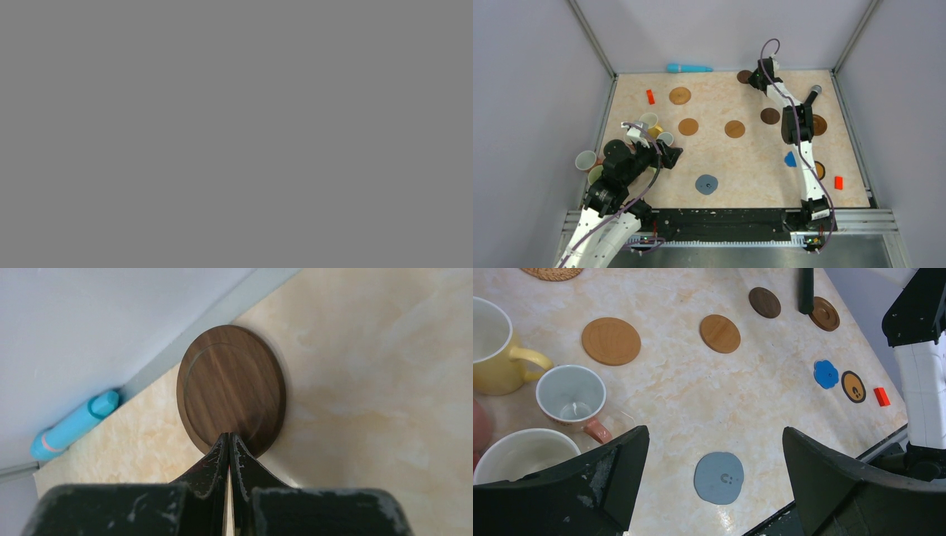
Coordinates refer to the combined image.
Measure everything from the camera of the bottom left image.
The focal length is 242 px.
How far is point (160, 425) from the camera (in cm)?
21.6
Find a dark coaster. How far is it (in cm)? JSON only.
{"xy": [232, 388], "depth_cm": 14.9}
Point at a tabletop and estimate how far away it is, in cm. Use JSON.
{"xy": [390, 380], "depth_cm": 10.2}
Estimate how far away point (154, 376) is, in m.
0.241
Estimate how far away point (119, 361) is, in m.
0.233
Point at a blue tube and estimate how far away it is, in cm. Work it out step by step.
Position in the image: (72, 425)
Edges: (69, 415), (82, 435)
Apparent size = sqrt((82 - 69)**2 + (435 - 415)**2) = 24 px
True size ~ 3.3 cm
Distance = focal length * true size / apparent size = 242 * 3.3 / 24 = 33.3 cm
